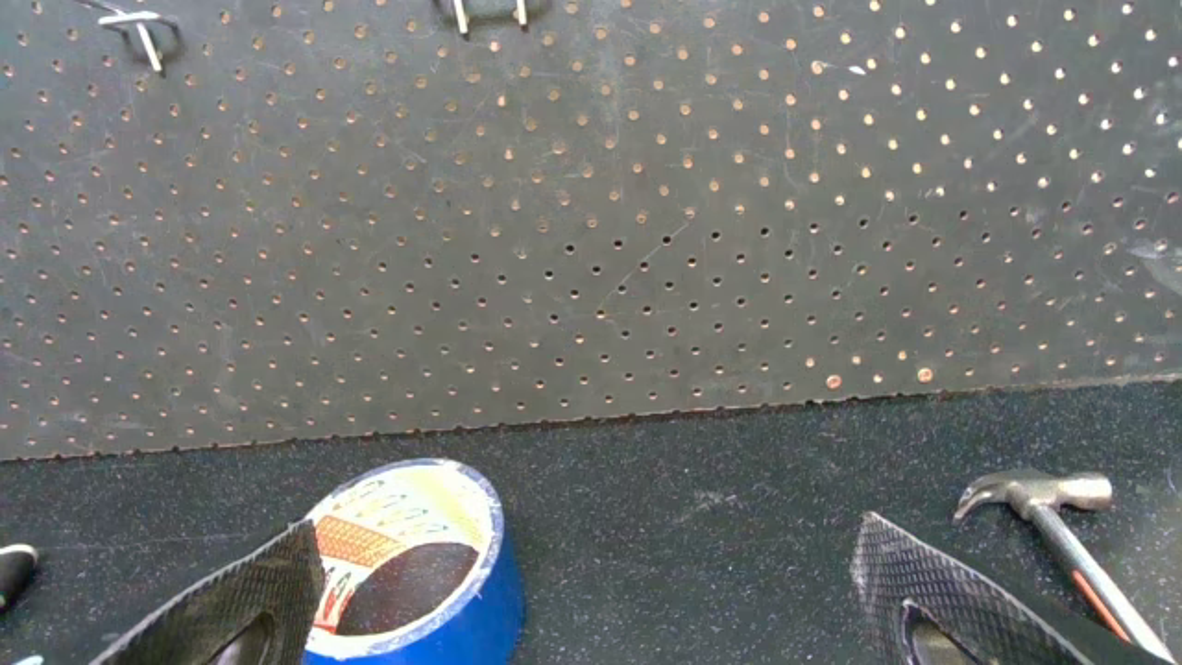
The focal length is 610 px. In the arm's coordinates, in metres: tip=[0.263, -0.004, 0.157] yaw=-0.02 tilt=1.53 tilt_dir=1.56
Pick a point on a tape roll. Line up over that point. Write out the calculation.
Tape roll: at (399, 566)
Going straight down, the gripper lands: below the picture
Gap right in the picture ≈ -0.105 m
Gap up in the picture ≈ 0.115 m
Picture right, in the arm's axes = (cos(yaw), sin(yaw)) = (cos(-0.02), sin(-0.02)) = (1.000, -0.020)
Picture up, in the arm's axes = (-sin(yaw), cos(yaw)) = (0.020, 1.000)
Move = gap right · picture right + gap up · picture up = -0.105 · (1.000, -0.020) + 0.115 · (0.020, 1.000) = (-0.103, 0.117) m
New position = tip + move = (0.263, -0.004) + (-0.103, 0.117) = (0.160, 0.113) m
Distance to move = √((-0.103)² + 0.117²) = 0.156 m
Already lined up (within 0.02 m)? 0.156 ≥ 0.02, so no
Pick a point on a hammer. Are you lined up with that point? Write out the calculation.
Hammer: at (1053, 518)
Going straight down, the gripper lands: below the picture
Gap right in the picture ≈ 0.179 m
Gap up in the picture ≈ 0.111 m
Picture right, in the arm's axes = (cos(yaw), sin(yaw)) = (cos(-0.02), sin(-0.02)) = (1.000, -0.020)
Picture up, in the arm's axes = (-sin(yaw), cos(yaw)) = (0.020, 1.000)
Move = gap right · picture right + gap up · picture up = 0.179 · (1.000, -0.020) + 0.111 · (0.020, 1.000) = (0.181, 0.107) m
New position = tip + move = (0.263, -0.004) + (0.181, 0.107) = (0.444, 0.103) m
Distance to move = √(0.181² + 0.107²) = 0.210 m
Lined up (within 0.02 m)? 0.210 ≥ 0.02, so no
